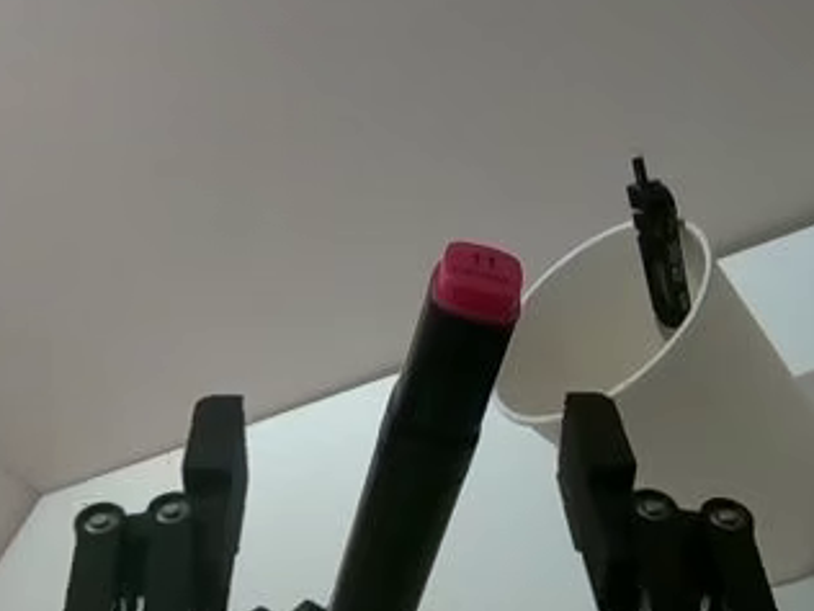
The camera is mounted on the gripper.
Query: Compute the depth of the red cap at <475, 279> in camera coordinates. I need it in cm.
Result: 15.3 centimetres
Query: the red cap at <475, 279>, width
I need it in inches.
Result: 0.5 inches
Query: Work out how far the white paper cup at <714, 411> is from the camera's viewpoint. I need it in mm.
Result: 308 millimetres
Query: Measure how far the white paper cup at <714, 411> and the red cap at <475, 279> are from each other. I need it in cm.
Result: 18.8 centimetres
